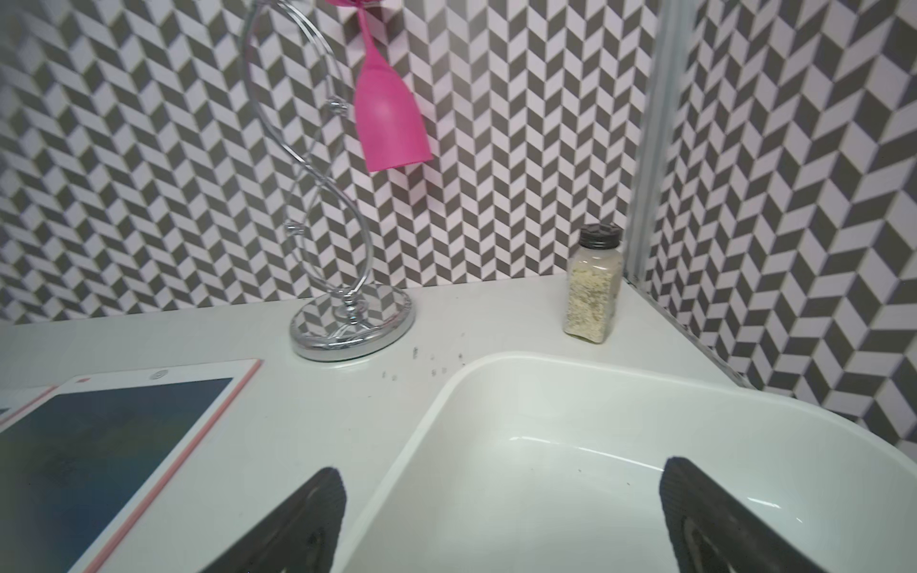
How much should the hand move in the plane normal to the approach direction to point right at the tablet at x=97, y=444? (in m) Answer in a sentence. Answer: To line the gripper up with the tablet at x=97, y=444 in its own frame, it should move 0.299 m left and 0.127 m down.
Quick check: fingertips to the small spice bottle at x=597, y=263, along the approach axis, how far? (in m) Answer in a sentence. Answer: Along the gripper's pointing direction, the small spice bottle at x=597, y=263 lies ahead of the fingertips by 0.245 m.
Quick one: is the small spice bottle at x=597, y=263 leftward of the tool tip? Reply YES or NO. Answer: NO
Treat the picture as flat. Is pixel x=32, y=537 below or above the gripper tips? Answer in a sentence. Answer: In the picture, pixel x=32, y=537 is below the gripper tips.
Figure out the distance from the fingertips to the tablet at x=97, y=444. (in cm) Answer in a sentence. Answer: The separation between the fingertips and the tablet at x=97, y=444 measures 34.5 cm.
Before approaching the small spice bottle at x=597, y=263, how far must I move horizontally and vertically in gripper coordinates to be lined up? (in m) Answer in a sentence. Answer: The alignment correction needed for the small spice bottle at x=597, y=263 in the gripper's frame is 0.129 m right and 0.034 m down.
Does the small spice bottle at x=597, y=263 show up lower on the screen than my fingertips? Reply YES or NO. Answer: NO.
